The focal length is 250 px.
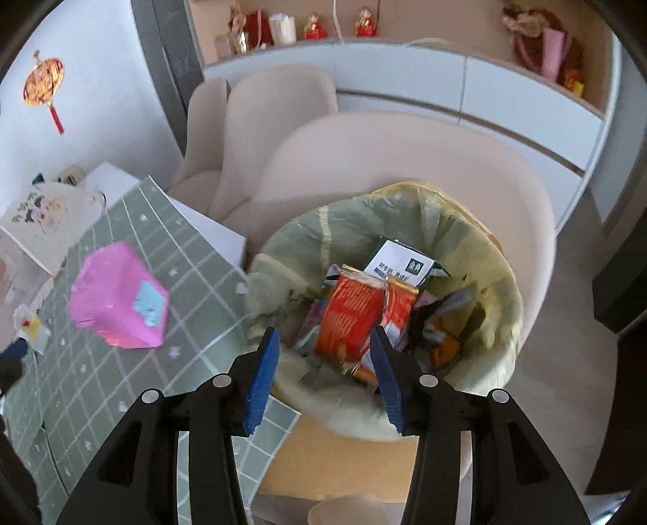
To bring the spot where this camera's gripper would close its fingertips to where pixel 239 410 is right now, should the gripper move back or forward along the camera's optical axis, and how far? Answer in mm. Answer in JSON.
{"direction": "back", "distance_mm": 64}

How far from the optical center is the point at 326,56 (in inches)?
23.47

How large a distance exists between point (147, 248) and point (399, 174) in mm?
354

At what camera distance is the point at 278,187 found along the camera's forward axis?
0.264 m

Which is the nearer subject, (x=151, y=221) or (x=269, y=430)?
(x=269, y=430)

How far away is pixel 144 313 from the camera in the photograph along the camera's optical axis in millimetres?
188

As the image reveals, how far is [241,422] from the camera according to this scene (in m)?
0.061

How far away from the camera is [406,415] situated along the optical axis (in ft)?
0.211

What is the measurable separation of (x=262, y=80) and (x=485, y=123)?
0.684m

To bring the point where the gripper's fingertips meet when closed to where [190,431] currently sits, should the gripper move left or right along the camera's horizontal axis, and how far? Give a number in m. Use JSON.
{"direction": "left", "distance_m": 0.037}

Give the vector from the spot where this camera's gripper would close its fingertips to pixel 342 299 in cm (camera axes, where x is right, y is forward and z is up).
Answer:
(1.3, 6.8, 1.4)

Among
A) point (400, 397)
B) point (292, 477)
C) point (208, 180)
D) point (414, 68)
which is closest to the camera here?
point (400, 397)

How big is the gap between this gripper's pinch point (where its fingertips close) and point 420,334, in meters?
0.105

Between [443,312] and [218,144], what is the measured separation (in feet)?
3.500

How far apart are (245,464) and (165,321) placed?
223 millimetres

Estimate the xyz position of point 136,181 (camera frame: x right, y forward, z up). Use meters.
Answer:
(-0.467, 0.465, 0.223)

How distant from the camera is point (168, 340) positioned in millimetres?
215

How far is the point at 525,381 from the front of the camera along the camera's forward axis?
728 mm

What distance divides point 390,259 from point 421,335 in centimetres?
7.5

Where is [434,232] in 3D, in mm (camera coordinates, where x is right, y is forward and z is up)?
(112, 236, 40)

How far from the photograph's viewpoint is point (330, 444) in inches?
12.22

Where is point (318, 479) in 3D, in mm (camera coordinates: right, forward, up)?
(-10, 296, -330)

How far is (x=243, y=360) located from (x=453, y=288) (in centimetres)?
19.3

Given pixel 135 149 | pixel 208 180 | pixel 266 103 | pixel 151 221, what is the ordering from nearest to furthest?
pixel 151 221 < pixel 266 103 < pixel 208 180 < pixel 135 149

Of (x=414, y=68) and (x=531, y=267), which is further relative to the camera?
(x=414, y=68)

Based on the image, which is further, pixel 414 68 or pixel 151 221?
pixel 414 68

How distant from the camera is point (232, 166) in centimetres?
80.3
